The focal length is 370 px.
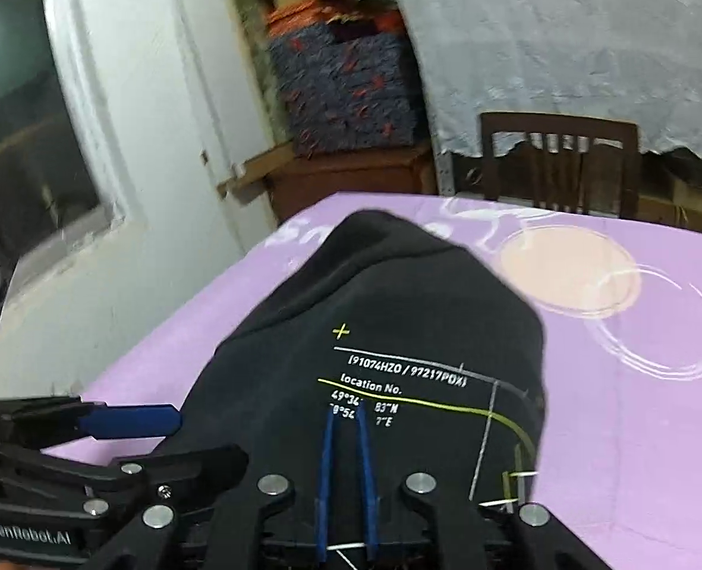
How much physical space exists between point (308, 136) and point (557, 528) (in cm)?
141.9

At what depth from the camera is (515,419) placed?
10.7 cm

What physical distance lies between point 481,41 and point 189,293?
1.16m

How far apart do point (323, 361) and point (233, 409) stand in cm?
5.7

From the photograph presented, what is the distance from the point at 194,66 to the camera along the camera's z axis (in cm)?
98.8

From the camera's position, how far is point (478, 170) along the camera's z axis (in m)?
1.00

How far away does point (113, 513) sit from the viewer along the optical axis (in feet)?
0.24

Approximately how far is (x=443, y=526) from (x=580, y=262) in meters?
0.32

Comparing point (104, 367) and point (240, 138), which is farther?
point (240, 138)

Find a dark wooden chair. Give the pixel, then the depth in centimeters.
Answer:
(559, 164), 68.3 centimeters

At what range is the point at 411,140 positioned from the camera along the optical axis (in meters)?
1.13

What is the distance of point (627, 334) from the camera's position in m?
0.21

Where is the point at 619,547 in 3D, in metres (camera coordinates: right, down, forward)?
(0.128, 0.117, 0.101)

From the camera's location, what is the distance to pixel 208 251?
3.982 feet

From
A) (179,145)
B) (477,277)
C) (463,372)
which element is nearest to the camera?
(463,372)

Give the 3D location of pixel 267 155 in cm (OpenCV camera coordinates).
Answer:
(-30.5, -48.9, 128.7)

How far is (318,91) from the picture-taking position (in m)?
1.20

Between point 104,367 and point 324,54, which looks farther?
point 324,54

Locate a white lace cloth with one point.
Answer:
(612, 42)
